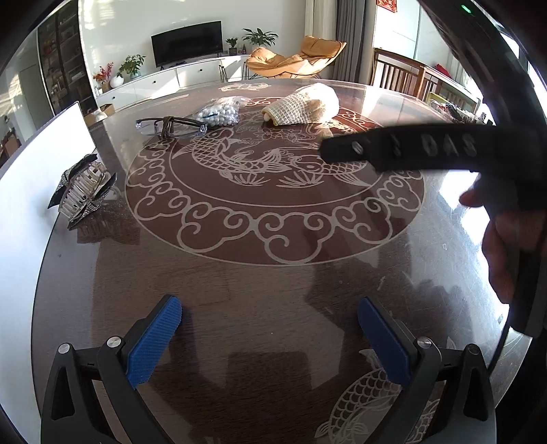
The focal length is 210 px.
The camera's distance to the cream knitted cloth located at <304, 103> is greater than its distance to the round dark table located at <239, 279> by 99 mm.
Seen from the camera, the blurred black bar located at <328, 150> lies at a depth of 122 mm.
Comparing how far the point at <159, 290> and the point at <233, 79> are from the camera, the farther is the point at <233, 79>.
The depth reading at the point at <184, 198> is 165 mm.
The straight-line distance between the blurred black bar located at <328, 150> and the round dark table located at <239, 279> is 98 mm.
